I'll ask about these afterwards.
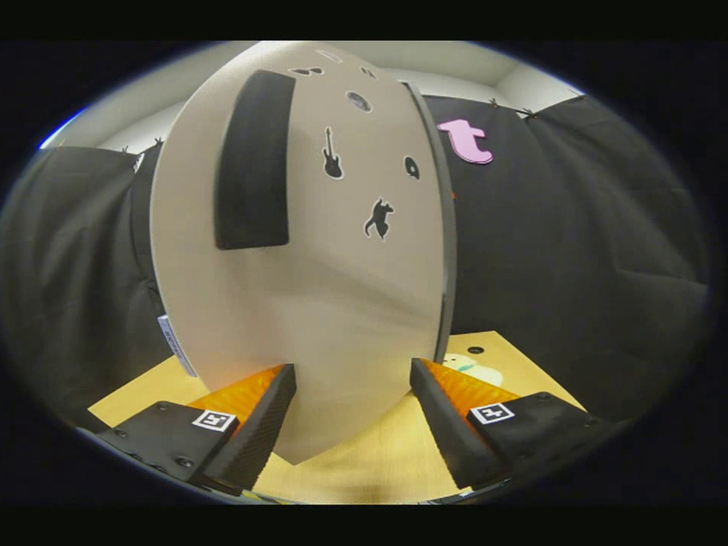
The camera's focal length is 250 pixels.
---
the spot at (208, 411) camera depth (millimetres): 68
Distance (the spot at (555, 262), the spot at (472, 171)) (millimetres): 532
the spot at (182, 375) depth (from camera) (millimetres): 505
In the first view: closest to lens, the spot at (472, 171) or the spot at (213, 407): spot at (213, 407)
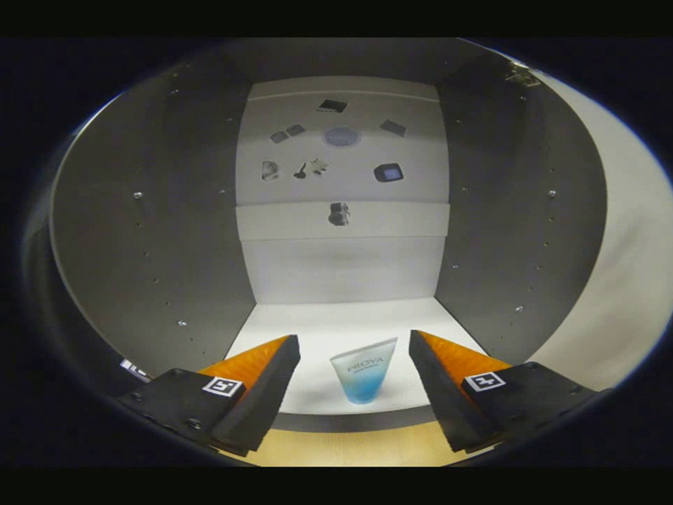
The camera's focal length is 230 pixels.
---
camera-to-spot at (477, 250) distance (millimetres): 292
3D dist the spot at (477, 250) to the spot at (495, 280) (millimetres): 62
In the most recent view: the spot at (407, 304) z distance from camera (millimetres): 436
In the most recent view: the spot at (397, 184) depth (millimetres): 376
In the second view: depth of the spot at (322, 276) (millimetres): 430
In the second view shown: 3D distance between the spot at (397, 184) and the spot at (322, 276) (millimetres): 235
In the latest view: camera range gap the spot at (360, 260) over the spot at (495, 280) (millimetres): 171
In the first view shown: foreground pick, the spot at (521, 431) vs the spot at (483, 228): spot at (521, 431)
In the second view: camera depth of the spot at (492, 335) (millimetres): 242
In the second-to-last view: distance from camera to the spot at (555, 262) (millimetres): 793
